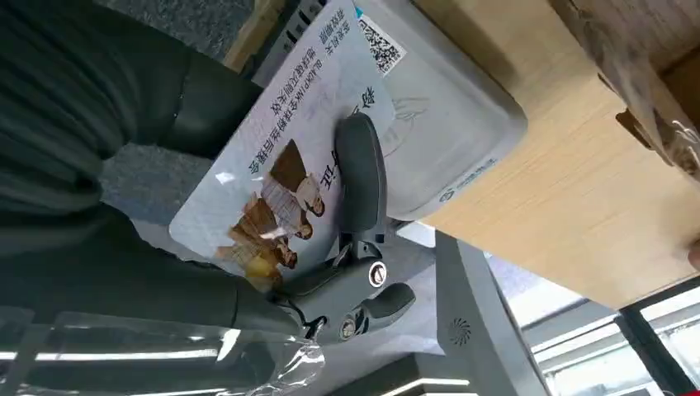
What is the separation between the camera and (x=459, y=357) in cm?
122.4

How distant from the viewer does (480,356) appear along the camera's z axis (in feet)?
3.835

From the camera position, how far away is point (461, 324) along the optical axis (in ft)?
4.169

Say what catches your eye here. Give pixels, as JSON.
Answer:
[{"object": "grey flat sensor", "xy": [451, 115]}, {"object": "white card", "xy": [267, 168]}]

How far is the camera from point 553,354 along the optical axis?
3098 mm

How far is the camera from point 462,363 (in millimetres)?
1206
